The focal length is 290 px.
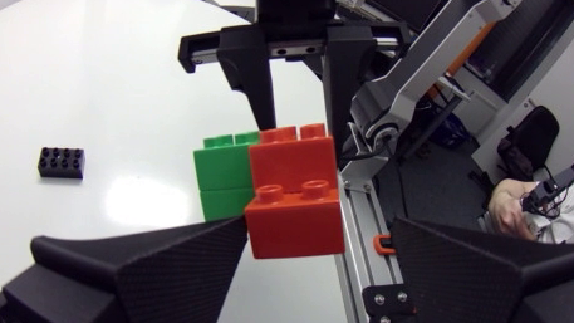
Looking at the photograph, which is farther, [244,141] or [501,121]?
[501,121]

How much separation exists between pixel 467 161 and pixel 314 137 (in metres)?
3.20

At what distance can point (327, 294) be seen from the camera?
33.2cm

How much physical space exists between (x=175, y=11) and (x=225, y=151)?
70.8 centimetres

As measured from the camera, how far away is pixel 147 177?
334 millimetres

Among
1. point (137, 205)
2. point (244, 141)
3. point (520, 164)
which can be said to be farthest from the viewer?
point (520, 164)

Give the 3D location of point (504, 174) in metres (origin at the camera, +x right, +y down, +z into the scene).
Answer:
(2.225, 0.159, 2.320)

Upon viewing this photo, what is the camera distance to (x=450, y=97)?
1.70 metres

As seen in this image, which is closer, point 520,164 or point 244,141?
point 244,141

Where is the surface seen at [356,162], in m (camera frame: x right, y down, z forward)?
(0.101, 0.002, 0.410)

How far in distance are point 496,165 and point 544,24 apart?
6.272ft

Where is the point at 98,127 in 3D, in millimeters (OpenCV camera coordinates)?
(-270, -44, 340)

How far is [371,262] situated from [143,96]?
0.42 m

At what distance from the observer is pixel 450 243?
0.214 ft

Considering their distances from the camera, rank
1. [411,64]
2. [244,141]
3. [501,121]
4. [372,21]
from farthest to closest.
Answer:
[501,121] → [411,64] → [372,21] → [244,141]

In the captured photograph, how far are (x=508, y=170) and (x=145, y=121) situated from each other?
309.3cm

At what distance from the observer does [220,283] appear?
87mm

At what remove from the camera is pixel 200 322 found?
7.3cm

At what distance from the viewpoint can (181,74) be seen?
0.49 metres

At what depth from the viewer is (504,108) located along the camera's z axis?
270.5 centimetres

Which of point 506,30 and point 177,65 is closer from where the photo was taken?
point 177,65

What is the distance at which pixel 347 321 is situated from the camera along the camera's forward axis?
1.028ft

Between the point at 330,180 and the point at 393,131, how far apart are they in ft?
0.98
